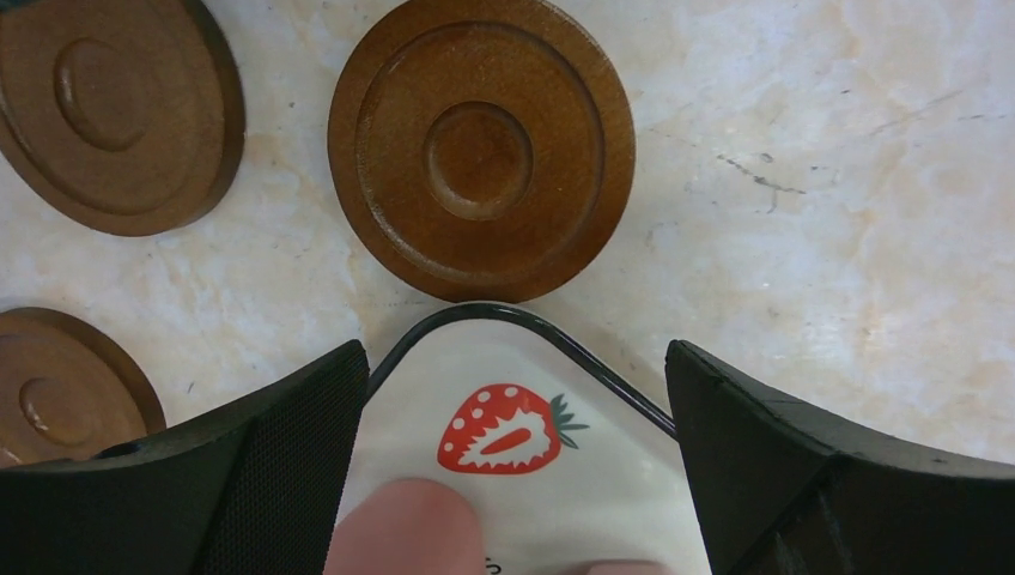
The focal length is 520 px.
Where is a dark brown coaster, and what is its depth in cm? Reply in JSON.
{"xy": [480, 131], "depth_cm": 18.2}
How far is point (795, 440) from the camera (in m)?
0.082
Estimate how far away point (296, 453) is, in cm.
10.0
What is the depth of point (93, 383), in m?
0.247
